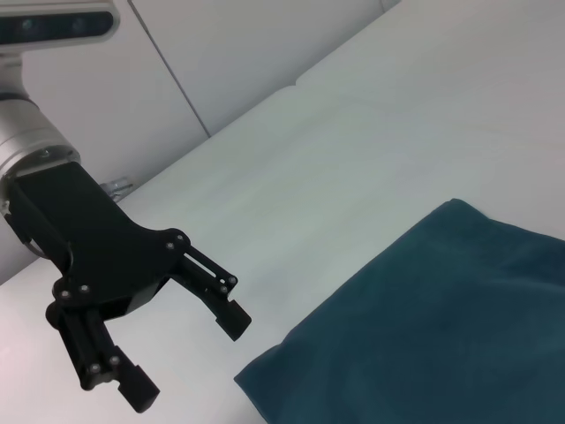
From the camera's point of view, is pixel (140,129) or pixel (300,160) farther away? pixel (140,129)
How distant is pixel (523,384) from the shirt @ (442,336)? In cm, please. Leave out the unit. 6.3
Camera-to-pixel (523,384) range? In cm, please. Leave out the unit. 32.9
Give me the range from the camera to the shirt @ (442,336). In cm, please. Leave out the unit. 37.9
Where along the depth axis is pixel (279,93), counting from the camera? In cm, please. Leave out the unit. 85.8
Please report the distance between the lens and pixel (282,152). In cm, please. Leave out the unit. 69.8
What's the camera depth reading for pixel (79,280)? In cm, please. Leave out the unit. 28.3
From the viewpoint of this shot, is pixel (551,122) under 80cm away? Yes
